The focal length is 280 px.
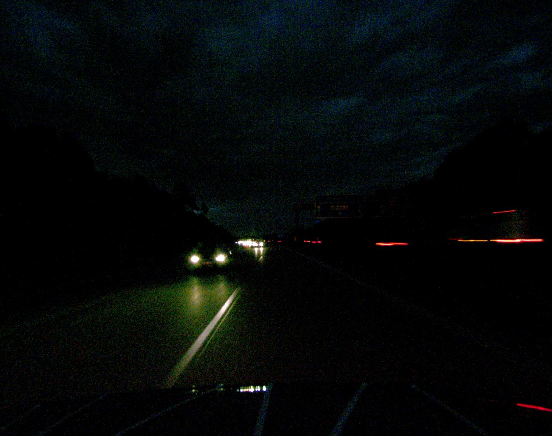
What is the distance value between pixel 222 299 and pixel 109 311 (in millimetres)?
2910

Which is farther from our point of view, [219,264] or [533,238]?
[533,238]

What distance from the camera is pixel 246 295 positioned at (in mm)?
8474

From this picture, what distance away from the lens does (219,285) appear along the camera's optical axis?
10.5m

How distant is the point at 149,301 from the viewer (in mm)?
7894

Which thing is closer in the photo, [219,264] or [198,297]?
[198,297]

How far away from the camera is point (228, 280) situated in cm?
1192

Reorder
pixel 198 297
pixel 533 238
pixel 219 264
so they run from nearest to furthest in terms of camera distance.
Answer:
pixel 198 297 < pixel 219 264 < pixel 533 238

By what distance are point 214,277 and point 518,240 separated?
94.1 feet

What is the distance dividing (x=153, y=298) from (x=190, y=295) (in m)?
1.07

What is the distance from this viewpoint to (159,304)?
747cm

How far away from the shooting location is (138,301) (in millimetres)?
8084

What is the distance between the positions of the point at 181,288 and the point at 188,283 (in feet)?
3.89

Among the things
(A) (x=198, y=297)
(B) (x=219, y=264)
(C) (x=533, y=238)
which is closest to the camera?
(A) (x=198, y=297)

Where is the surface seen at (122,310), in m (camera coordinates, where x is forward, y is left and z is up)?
(7.01, 4.02, -2.38)

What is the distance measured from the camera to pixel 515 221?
2668 centimetres

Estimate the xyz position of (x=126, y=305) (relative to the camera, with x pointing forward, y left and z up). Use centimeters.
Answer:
(754, 421, -243)

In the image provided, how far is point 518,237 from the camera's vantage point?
86.4 ft

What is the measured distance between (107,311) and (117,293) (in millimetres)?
3044

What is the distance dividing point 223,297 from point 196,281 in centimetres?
407

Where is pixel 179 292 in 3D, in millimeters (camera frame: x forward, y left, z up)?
(9336, 3347, -2541)

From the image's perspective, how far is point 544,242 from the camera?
2616 cm
